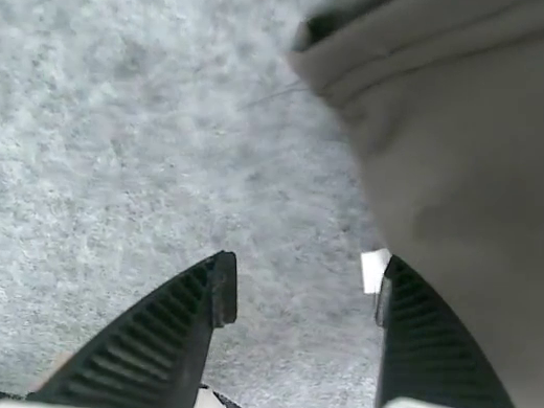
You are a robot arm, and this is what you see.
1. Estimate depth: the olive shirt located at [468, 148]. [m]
0.112 m
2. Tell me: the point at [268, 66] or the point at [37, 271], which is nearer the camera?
The point at [268, 66]
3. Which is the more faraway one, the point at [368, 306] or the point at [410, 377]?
The point at [368, 306]
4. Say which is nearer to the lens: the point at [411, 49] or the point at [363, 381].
The point at [411, 49]
